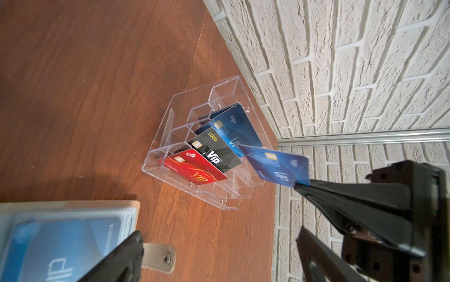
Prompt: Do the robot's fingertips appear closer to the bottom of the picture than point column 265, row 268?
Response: No

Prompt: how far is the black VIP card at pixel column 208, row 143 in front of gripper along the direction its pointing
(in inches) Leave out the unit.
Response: 4.1

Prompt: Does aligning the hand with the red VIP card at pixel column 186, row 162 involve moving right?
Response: No

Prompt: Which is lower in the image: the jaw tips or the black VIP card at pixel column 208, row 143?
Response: The jaw tips

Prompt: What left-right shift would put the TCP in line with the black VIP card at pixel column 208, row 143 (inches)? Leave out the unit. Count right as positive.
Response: -0.6

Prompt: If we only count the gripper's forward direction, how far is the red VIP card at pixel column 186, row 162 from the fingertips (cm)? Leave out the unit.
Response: 9.9

